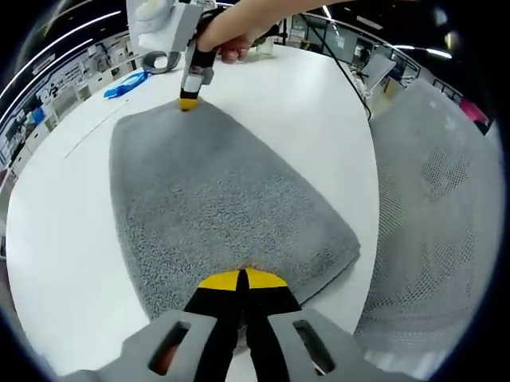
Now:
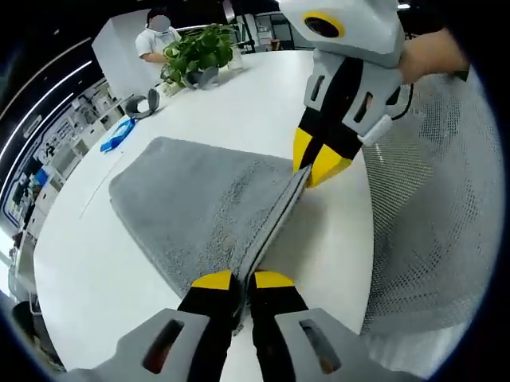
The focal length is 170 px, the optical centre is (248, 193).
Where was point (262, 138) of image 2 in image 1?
[283, 124]
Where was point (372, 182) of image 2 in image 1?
[382, 200]
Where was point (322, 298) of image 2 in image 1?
[320, 306]
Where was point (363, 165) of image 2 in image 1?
[377, 181]
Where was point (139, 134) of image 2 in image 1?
[148, 88]
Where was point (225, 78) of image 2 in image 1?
[251, 58]
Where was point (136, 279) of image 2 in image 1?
[109, 243]
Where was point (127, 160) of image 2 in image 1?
[129, 110]
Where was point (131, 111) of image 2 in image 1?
[147, 65]
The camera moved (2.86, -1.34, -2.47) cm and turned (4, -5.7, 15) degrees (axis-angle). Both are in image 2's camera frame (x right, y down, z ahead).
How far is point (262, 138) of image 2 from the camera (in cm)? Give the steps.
Match in image 1: (283, 124)
Lens distortion: too large to triangulate
Depth: about 27.4 cm
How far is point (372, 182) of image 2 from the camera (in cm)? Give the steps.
Match in image 1: (382, 200)
Lens distortion: too large to triangulate
Depth: about 18.3 cm
